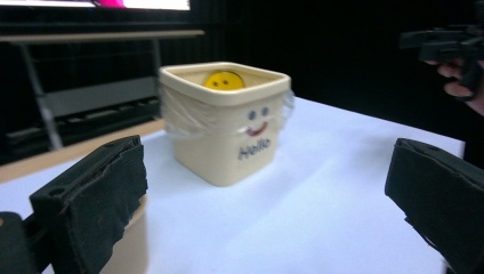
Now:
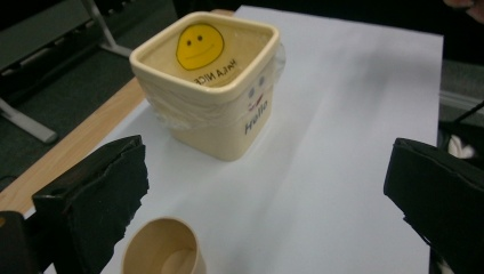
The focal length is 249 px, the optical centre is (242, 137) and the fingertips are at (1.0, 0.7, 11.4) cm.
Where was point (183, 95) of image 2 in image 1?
[190, 97]
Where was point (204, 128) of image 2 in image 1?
[202, 137]
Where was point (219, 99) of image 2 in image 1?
[218, 101]
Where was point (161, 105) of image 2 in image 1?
[173, 114]
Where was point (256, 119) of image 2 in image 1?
[254, 151]
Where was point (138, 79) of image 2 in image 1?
[162, 86]
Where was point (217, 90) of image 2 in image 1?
[218, 91]
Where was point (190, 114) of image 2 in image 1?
[192, 120]
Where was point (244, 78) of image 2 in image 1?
[247, 92]
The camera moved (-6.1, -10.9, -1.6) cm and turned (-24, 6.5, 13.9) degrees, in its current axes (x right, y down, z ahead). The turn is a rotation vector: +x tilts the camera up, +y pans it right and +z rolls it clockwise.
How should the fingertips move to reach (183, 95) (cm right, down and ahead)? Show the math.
Match in image 1: (190, 97)
Lens distortion: small
With the camera's turn undone = (190, 97) rotated by (24, -6.5, -13.9) degrees = (124, -6)
Shift in y = -6 - 95 = -101 px
Pixels from centre = -6 - 137 = -143 px
Depth = (focal length × move down - pixels from centre × move ahead) / shift = (249 × (-10.9) - (-143) × (-1.6)) / (-101) = (-2714.1 - 228.8) / (-101) = -2942.9 / (-101) = 29.1 cm
Right of the camera = (x - centre x) × depth / focal length = (183 - 242) × 29.1 / 249 = -6.9 cm
Down from the camera = (y - centre y) × depth / focal length = (95 - 137) × 29.1 / 249 = -4.9 cm
From the fingertips = (right, down, depth) - fingertips = (-6.9, -4.9, 29.1) - (1.0, 0.7, 11.4) = (-7.9, -5.6, 17.7) cm
Would the fingertips close on that exact spot? no
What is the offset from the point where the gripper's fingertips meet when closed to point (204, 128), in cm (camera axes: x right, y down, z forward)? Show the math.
Match in image 1: (202, 137)
Lens distortion: small
With the camera's turn undone = (202, 137) rotated by (24, -6.5, -13.9) degrees = (155, 41)
Shift in y = 41 - 128 = -87 px
Pixels from centre = 41 - 137 = -96 px
Depth = (focal length × move down - pixels from centre × move ahead) / shift = (249 × (-10.9) - (-96) × (-1.6)) / (-87) = (-2714.1 - 153.6) / (-87) = -2867.7 / (-87) = 33.0 cm
Right of the camera = (x - centre x) × depth / focal length = (204 - 242) × 33.0 / 249 = -5.0 cm
Down from the camera = (y - centre y) × depth / focal length = (128 - 137) × 33.0 / 249 = -1.2 cm
From the fingertips = (right, down, depth) - fingertips = (-5.0, -1.2, 33.0) - (1.0, 0.7, 11.4) = (-6.0, -1.9, 21.6) cm
Would the fingertips close on that exact spot? no
